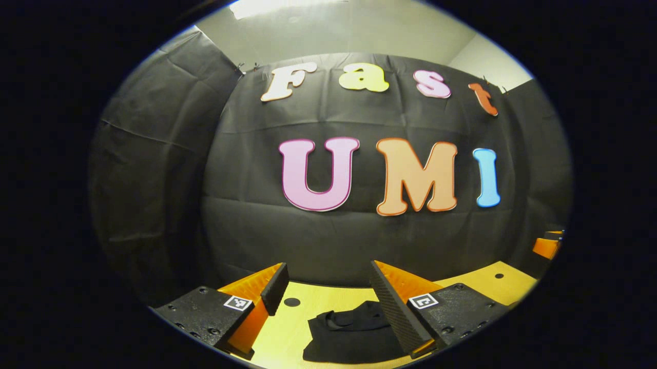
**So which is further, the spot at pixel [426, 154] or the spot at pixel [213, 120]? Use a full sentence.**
Of the spot at pixel [426, 154] and the spot at pixel [213, 120], the more distant from the viewpoint is the spot at pixel [213, 120].

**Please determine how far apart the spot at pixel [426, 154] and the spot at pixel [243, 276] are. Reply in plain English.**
Straight-line distance, the spot at pixel [426, 154] to the spot at pixel [243, 276]: 96.4 cm.

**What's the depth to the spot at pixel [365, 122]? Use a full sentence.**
Relative to the camera, the spot at pixel [365, 122] sits at a depth of 55.0 cm.

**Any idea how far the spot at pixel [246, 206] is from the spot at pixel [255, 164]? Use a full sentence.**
The estimated distance from the spot at pixel [255, 164] to the spot at pixel [246, 206] is 19.7 cm.

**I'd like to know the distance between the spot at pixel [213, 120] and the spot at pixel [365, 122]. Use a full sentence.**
The spot at pixel [213, 120] and the spot at pixel [365, 122] are 75.2 cm apart.

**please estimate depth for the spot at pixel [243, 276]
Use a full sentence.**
Seen from the camera, the spot at pixel [243, 276] lies at a depth of 57.0 cm.

